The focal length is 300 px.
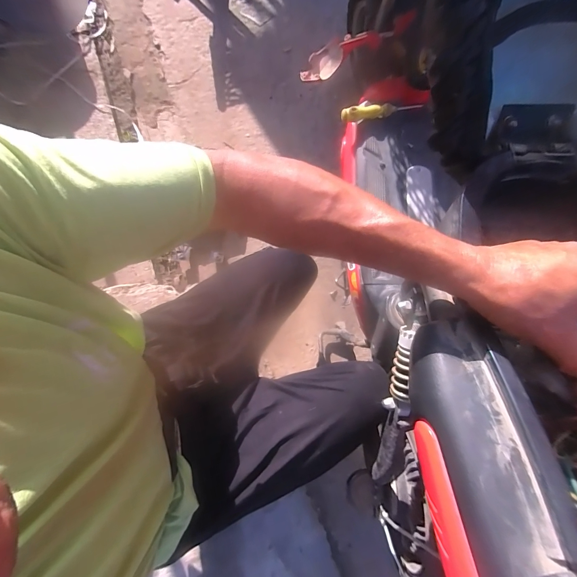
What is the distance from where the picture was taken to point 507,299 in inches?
8.76

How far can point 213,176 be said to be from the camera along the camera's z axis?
10.45 inches

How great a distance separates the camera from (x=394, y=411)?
46.2 centimetres

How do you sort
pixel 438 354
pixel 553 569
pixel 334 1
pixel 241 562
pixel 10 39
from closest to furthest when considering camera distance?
pixel 553 569 < pixel 438 354 < pixel 241 562 < pixel 334 1 < pixel 10 39

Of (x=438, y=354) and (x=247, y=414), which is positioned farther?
(x=247, y=414)

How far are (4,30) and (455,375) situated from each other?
79.47 inches

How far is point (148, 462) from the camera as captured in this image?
292 millimetres

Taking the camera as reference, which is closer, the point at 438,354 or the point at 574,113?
the point at 438,354

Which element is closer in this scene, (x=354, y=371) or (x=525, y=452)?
(x=525, y=452)

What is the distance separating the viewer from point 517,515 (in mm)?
197

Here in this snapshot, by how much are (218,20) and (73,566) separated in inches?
66.04

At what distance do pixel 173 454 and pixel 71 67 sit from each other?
1.540 meters

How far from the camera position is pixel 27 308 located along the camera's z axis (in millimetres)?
186

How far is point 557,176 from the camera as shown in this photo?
33.3 cm

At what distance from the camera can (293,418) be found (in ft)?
1.668

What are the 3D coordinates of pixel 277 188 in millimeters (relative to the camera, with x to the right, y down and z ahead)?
(-9, -88, 263)

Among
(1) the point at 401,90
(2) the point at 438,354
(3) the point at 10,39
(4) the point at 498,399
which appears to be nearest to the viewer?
(4) the point at 498,399

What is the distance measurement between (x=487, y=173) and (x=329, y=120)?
99.9 cm

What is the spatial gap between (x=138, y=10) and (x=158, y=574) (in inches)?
78.34

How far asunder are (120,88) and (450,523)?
1.608 meters

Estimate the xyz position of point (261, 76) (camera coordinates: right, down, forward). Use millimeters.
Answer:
(-104, -817, 1147)

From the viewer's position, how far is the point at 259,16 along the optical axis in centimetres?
125.0

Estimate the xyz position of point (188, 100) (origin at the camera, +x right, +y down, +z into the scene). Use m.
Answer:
(-0.395, -0.742, 1.173)
